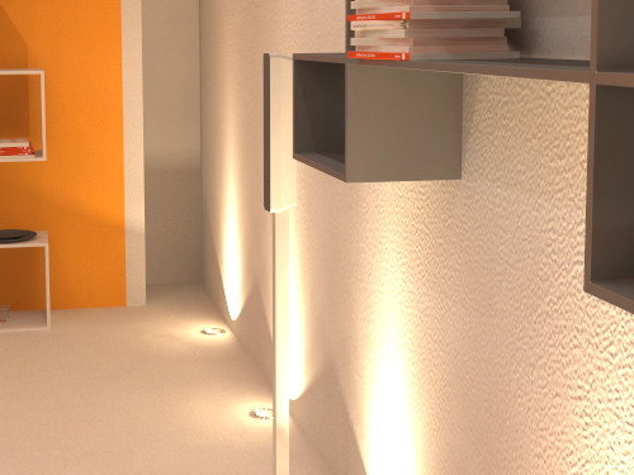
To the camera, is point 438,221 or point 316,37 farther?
point 316,37

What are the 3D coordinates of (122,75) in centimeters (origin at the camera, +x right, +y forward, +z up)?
(-96, 548, 80)

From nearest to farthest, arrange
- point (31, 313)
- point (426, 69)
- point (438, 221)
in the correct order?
point (426, 69), point (438, 221), point (31, 313)

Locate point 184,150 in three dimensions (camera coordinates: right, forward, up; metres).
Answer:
(-0.73, 6.12, 0.48)

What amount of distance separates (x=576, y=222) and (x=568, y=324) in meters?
0.18

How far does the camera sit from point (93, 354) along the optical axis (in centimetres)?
484

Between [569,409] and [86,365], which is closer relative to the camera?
[569,409]

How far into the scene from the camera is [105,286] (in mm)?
5641

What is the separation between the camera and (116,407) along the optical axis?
4160mm

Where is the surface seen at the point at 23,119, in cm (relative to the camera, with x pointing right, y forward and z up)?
(-144, 539, 58)

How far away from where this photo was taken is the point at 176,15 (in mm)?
5983

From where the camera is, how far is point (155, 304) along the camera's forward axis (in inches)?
226

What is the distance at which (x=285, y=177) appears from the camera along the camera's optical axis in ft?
10.4

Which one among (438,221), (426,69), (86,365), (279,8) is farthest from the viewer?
(86,365)

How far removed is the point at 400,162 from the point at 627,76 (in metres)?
1.13

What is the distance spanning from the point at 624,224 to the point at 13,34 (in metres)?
4.44

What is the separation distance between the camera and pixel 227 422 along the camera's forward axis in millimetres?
4033

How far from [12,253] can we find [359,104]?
11.6ft

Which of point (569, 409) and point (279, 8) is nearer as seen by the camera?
point (569, 409)

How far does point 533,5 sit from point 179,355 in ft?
10.2

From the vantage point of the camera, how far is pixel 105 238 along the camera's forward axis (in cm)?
560

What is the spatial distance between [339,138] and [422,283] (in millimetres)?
428

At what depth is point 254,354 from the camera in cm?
476
